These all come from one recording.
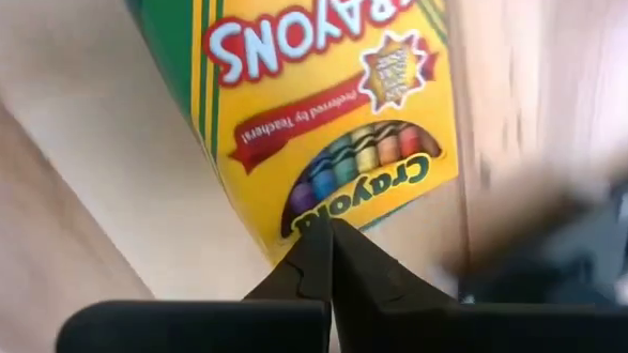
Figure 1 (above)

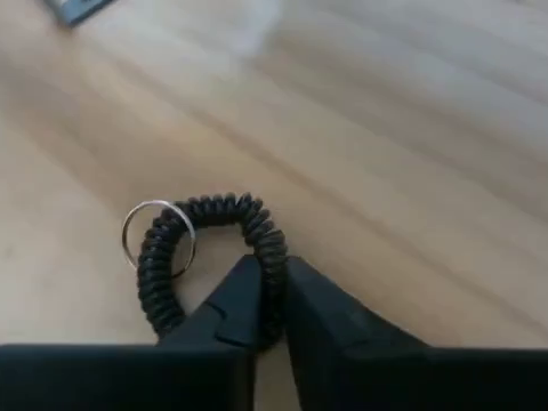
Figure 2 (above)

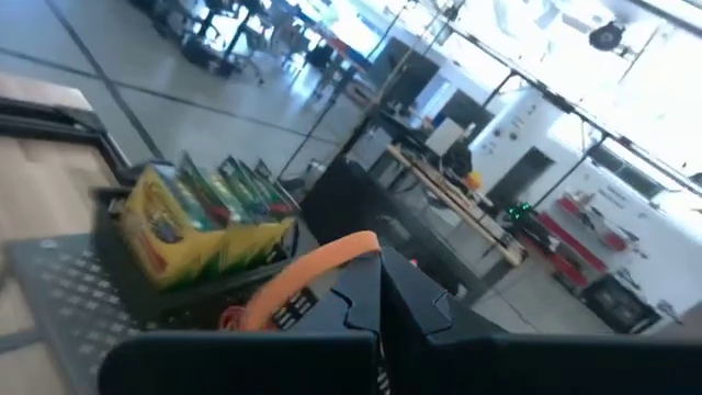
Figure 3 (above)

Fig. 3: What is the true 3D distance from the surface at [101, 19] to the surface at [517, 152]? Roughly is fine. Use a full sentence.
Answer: The straight-line distance between the surface at [101, 19] and the surface at [517, 152] is 403cm.
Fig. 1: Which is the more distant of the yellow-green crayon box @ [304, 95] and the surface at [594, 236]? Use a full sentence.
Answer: Between the yellow-green crayon box @ [304, 95] and the surface at [594, 236], the object deeper in the scene is the surface at [594, 236].
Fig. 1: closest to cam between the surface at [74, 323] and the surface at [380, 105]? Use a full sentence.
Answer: The surface at [74, 323] and the surface at [380, 105] differ in depth, and the closer of them is the surface at [74, 323].
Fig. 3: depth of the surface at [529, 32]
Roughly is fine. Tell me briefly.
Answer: The camera is separated from the surface at [529, 32] by 306cm.
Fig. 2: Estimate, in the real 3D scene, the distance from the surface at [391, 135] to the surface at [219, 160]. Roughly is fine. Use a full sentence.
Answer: The distance separating the surface at [391, 135] and the surface at [219, 160] is roughly 7cm.
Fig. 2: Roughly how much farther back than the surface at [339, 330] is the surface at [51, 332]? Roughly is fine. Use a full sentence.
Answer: The surface at [51, 332] is more remote from the camera than the surface at [339, 330] by 4cm.
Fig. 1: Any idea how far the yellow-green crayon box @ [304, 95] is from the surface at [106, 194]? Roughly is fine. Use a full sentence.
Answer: From the yellow-green crayon box @ [304, 95] to the surface at [106, 194] it is 7cm.
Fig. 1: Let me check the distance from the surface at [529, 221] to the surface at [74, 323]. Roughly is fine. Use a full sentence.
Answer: Between the surface at [529, 221] and the surface at [74, 323], the distance is 22cm.
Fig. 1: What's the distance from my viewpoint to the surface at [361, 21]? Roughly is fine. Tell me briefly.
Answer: The camera is separated from the surface at [361, 21] by 9cm.
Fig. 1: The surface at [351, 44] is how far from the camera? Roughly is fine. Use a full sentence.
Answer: In camera coordinates, the surface at [351, 44] has a depth of 9cm.
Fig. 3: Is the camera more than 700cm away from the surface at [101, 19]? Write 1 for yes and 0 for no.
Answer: 0
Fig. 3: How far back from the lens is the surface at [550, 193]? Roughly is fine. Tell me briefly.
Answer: The depth of the surface at [550, 193] is 312cm.
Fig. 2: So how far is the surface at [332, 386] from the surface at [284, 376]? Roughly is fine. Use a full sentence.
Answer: The distance from the surface at [332, 386] to the surface at [284, 376] is 4cm.
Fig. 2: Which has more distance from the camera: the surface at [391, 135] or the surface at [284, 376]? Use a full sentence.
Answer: Given the surface at [284, 376] and the surface at [391, 135], the farther one from the lens is the surface at [391, 135].
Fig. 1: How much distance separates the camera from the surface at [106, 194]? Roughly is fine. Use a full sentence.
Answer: The distance from the camera to the surface at [106, 194] comes out to 10cm.
